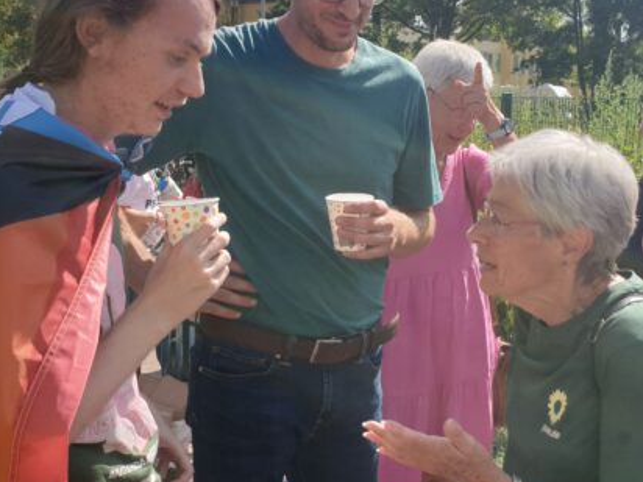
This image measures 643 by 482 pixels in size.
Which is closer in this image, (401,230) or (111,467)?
(111,467)

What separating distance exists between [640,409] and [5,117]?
1232mm

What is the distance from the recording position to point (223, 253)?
1.70 m

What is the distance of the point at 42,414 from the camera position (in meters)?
1.44

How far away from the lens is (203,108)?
2385 millimetres

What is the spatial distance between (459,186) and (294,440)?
1426 millimetres

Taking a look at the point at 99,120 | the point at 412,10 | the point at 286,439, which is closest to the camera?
the point at 99,120

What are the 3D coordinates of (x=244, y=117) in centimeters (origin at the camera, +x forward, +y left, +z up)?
(238, 20, 33)

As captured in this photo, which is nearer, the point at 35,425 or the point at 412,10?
the point at 35,425

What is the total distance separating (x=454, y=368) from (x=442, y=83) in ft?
3.64

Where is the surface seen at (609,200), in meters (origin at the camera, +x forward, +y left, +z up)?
(1.82, -0.61, 0.09)

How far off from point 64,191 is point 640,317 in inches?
42.7

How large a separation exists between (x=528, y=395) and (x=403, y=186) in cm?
95

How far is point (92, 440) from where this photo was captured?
1.61m

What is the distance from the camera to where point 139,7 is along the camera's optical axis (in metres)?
1.68

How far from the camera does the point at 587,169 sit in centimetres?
183

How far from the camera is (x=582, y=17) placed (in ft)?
134

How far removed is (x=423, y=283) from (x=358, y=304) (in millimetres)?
1002

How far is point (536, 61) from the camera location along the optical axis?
42.6 meters

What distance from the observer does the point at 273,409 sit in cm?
232

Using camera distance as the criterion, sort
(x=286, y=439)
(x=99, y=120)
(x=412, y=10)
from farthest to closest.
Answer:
(x=412, y=10) → (x=286, y=439) → (x=99, y=120)

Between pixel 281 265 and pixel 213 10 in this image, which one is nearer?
pixel 213 10

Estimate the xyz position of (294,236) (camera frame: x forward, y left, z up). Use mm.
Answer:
(2364, 70, 12)
